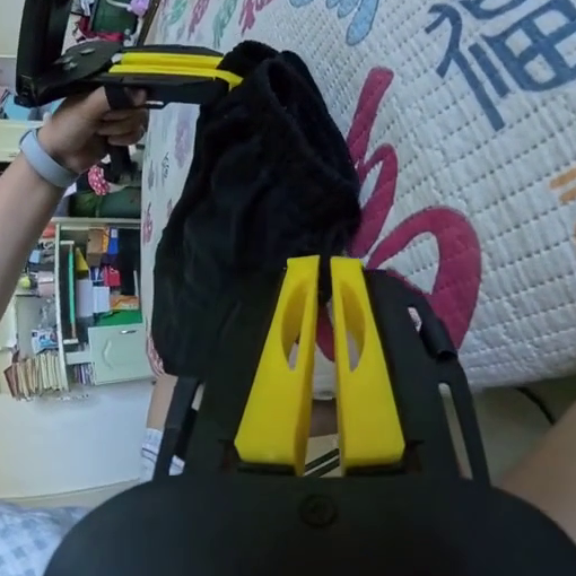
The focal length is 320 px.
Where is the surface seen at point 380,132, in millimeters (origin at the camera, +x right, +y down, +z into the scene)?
(60, -103, 190)

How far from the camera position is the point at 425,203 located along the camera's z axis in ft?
0.552

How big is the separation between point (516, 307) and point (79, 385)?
119.85 inches

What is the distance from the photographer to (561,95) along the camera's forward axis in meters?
0.093

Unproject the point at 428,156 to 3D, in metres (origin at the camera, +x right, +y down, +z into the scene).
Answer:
(0.079, -0.075, 0.159)

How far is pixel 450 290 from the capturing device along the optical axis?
168mm

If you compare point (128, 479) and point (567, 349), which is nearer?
point (567, 349)

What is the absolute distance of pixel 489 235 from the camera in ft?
0.460

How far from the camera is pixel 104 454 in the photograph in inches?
100.66

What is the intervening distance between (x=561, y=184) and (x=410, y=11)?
0.152m

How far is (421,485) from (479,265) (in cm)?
13.7

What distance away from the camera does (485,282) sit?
0.489 feet

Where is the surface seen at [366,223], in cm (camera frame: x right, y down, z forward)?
(5.4, -4.5, 21.2)

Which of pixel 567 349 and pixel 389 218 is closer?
pixel 567 349

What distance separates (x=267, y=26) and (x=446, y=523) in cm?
44.3

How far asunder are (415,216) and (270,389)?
5.75 inches

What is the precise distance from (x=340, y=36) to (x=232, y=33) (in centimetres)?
30.0

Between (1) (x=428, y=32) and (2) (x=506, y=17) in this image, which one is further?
(1) (x=428, y=32)

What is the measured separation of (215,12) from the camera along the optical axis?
47.4 centimetres

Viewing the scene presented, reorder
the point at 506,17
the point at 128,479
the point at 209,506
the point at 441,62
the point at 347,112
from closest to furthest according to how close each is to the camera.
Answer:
the point at 209,506, the point at 506,17, the point at 441,62, the point at 347,112, the point at 128,479

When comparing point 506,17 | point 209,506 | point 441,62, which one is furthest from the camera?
point 441,62

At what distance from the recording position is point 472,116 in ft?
0.442

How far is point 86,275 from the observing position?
2667 millimetres
